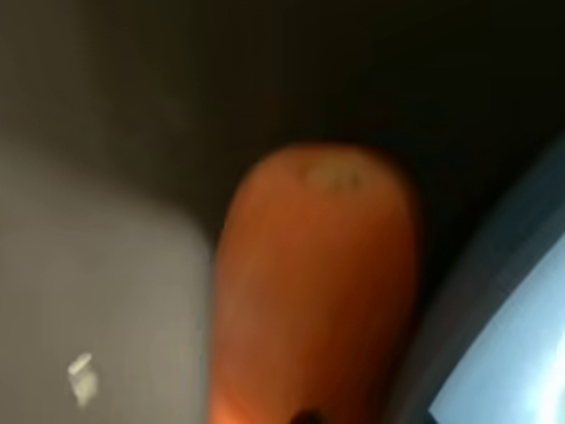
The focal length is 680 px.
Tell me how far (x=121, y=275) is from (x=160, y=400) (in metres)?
0.03

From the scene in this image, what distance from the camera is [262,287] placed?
0.10m

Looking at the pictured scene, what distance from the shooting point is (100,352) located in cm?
12.6

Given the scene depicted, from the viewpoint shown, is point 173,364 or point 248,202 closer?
point 248,202

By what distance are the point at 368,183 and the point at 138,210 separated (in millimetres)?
40

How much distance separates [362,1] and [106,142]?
0.04m

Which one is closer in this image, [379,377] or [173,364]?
[379,377]

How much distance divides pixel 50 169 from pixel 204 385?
1.87 inches

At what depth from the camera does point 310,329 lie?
0.320 feet

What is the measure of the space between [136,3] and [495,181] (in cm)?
6.2

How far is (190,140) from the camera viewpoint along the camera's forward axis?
108 mm

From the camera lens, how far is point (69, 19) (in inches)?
4.02

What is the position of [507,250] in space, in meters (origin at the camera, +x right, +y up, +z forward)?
(0.037, -0.006, 0.107)

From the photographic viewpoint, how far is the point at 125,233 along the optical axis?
0.12m

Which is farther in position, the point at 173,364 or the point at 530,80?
the point at 173,364

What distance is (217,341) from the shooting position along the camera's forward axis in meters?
0.11

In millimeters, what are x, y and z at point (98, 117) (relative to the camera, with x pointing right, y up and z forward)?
(-28, 15, 108)

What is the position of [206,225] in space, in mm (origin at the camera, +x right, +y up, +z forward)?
(-12, -2, 114)

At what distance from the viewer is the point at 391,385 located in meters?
0.10

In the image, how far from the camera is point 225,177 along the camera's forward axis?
4.35 inches

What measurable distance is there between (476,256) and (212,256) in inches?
1.75
